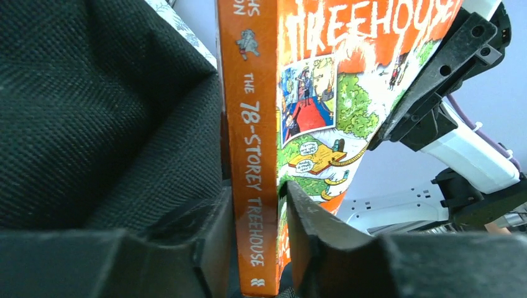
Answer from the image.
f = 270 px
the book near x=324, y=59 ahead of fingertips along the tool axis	2.1 centimeters
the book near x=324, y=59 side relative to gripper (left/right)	right
